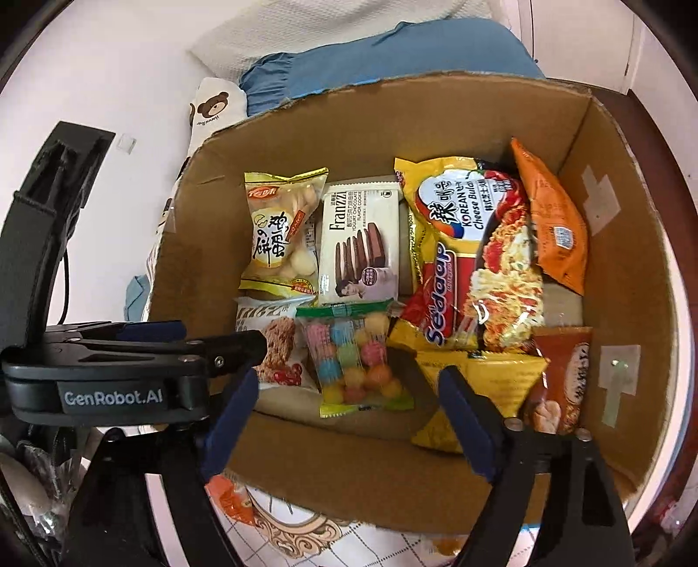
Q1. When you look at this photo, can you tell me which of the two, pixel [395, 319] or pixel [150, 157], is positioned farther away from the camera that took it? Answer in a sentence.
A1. Between pixel [395, 319] and pixel [150, 157], the object deeper in the scene is pixel [150, 157].

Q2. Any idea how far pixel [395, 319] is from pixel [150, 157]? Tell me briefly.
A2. The distance separating pixel [395, 319] and pixel [150, 157] is roughly 118.8 cm.

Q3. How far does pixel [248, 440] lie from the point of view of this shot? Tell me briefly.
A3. The camera's distance to pixel [248, 440] comes out to 16.2 cm.

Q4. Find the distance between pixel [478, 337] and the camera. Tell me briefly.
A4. Pixel [478, 337] appears at a camera distance of 15.0 cm.

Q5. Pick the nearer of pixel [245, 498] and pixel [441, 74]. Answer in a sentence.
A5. Of pixel [245, 498] and pixel [441, 74], nearest the camera position is pixel [441, 74].

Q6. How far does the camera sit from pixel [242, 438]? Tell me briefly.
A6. The picture puts pixel [242, 438] at a depth of 16.3 cm.

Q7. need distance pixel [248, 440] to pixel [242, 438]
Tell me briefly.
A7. The distance separating pixel [248, 440] and pixel [242, 438] is roughly 0.5 cm.

